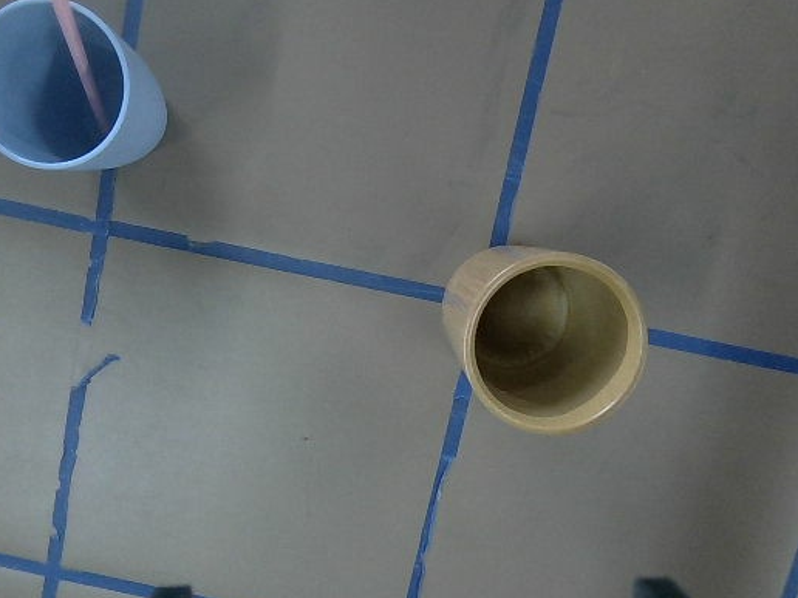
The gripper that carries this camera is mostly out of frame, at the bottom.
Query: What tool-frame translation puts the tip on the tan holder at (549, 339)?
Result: 10.3 centimeters to the right / 2.7 centimeters up / 27.5 centimeters forward
